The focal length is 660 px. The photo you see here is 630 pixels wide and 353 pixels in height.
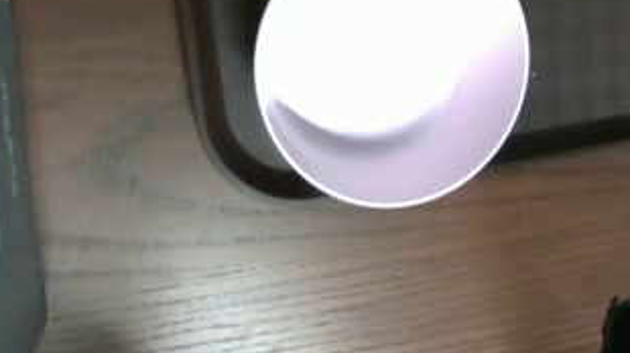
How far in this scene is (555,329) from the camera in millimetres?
381

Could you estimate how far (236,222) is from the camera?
1.049 feet

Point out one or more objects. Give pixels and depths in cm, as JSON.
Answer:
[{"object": "white bowl", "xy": [391, 63], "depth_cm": 31.3}]

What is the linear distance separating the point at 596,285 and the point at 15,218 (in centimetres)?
30.3

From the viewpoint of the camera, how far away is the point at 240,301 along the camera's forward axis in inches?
12.98

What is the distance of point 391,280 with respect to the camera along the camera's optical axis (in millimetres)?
348

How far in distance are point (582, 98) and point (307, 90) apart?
0.492ft

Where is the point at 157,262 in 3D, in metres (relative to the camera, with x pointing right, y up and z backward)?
(-0.075, -0.040, -0.314)

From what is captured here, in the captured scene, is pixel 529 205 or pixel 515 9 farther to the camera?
pixel 529 205

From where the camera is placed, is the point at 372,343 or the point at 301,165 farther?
the point at 372,343

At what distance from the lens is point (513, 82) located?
284 millimetres

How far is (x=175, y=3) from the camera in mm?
287

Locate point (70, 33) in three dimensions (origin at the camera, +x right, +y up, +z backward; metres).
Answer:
(-0.108, 0.063, -0.279)

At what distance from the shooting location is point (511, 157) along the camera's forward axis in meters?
0.35

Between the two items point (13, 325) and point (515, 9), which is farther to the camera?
point (515, 9)

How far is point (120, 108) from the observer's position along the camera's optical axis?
11.52 inches

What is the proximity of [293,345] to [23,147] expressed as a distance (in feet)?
0.54

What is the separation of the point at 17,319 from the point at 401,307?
0.616 ft
